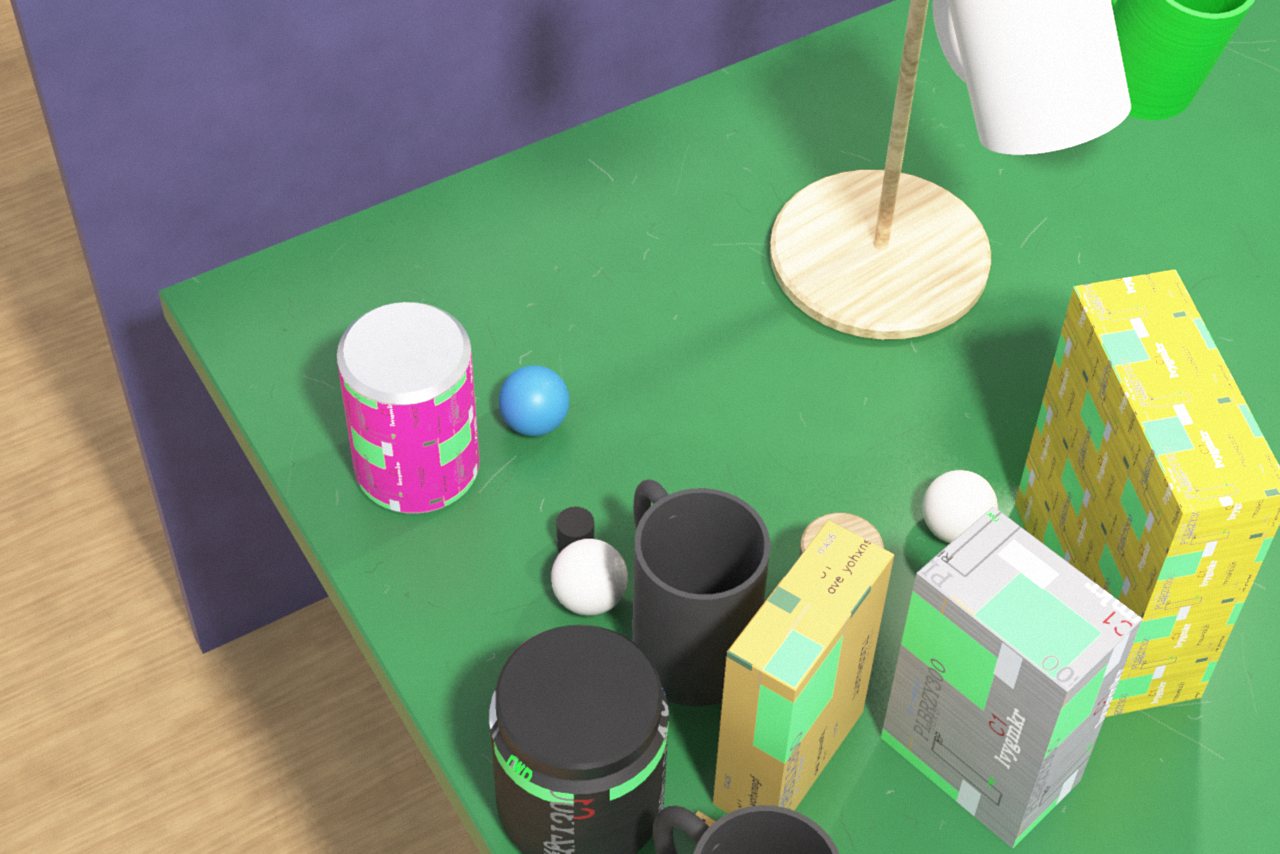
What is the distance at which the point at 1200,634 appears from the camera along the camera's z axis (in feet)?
3.513

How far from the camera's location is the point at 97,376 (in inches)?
81.84

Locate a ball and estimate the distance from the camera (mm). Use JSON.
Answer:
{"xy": [589, 577], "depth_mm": 1126}

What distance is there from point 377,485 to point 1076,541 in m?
0.396

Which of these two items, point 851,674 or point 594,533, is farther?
point 594,533

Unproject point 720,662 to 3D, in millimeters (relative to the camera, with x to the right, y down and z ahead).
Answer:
(43, 125, 1089)

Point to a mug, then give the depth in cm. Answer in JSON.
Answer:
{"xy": [701, 562], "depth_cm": 113.0}

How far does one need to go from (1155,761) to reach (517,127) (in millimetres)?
745

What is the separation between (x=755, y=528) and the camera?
1076 mm

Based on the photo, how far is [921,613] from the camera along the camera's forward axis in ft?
3.292

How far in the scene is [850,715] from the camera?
3.590 feet

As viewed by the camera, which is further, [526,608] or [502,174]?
[502,174]

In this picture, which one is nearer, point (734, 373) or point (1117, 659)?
point (1117, 659)

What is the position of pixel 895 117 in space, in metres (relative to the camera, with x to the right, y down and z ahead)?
(0.153, -0.185, 1.227)

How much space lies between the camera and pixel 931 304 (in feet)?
4.224

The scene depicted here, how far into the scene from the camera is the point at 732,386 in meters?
1.262

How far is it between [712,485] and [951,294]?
0.686ft

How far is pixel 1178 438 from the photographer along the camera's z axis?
0.998 metres

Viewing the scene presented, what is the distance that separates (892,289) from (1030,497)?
18.3 cm
